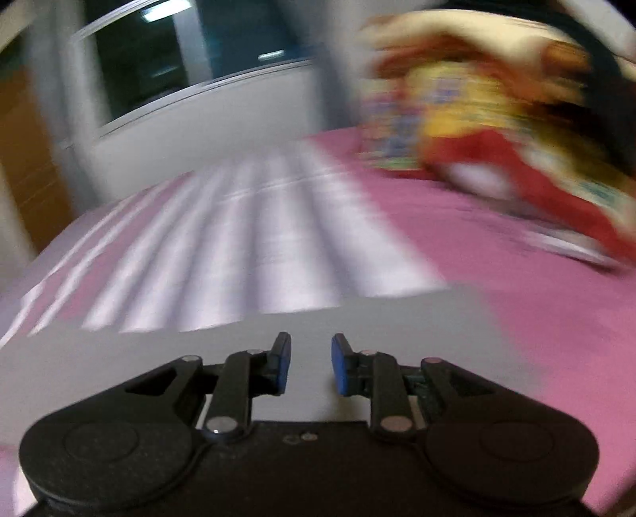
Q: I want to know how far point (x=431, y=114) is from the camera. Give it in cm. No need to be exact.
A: Approximately 46 centimetres
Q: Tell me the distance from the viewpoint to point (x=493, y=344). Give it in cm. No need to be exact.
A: Approximately 20 centimetres
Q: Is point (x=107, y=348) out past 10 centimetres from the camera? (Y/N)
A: Y
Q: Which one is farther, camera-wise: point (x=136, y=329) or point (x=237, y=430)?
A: Point (x=136, y=329)
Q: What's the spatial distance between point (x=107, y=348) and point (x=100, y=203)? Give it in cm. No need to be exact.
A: Approximately 199 centimetres
